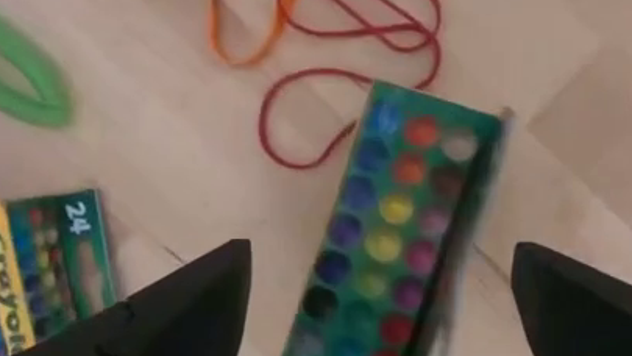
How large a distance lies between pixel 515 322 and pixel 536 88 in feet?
0.301

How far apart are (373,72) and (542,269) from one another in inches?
4.84

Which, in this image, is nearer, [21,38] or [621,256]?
[621,256]

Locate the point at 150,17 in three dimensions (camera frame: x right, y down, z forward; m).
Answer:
(-0.066, -0.064, 0.206)

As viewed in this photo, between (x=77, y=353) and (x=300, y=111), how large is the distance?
0.148 metres

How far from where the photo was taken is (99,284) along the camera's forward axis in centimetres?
21.2

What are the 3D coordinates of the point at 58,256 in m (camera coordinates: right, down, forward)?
(-0.102, 0.031, 0.206)

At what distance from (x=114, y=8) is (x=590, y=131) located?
19.5 cm

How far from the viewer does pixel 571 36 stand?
0.188 metres

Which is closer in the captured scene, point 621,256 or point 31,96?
point 621,256

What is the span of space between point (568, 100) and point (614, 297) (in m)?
0.136

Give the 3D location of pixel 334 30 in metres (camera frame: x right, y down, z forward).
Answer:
(0.008, -0.058, 0.198)

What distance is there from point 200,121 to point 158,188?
0.106ft

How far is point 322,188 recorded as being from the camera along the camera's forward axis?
0.201 meters

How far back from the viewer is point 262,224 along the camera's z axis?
0.670 ft

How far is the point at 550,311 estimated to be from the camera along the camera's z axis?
0.088 m

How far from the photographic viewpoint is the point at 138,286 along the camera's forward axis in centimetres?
21.1

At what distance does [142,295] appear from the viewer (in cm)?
8.0

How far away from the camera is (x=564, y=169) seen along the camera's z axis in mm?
190

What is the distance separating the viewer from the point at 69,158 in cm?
21.2
